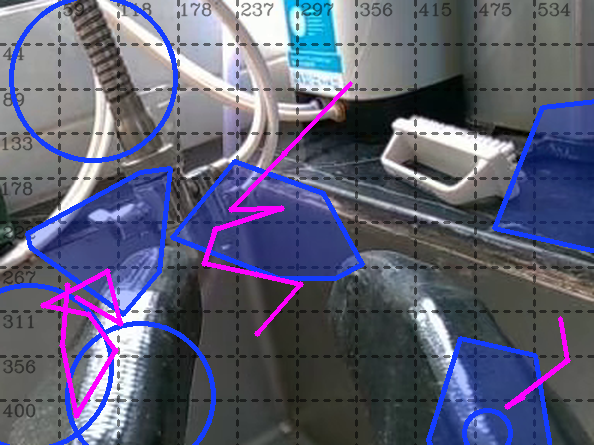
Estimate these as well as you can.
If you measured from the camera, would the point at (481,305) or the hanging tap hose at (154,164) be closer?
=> the point at (481,305)
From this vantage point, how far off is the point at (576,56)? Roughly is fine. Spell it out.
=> thirty-one centimetres
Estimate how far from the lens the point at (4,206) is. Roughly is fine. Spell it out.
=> thirty-nine centimetres
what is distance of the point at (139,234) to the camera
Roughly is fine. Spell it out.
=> twenty-seven centimetres
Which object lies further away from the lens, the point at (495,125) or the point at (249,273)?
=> the point at (249,273)
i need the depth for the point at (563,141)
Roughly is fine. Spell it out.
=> thirty-three centimetres
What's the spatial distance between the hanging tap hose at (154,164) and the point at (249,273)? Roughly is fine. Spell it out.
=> nineteen centimetres
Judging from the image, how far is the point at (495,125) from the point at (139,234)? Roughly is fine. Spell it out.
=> twenty-one centimetres
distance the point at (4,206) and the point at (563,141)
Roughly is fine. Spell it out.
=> thirty-three centimetres
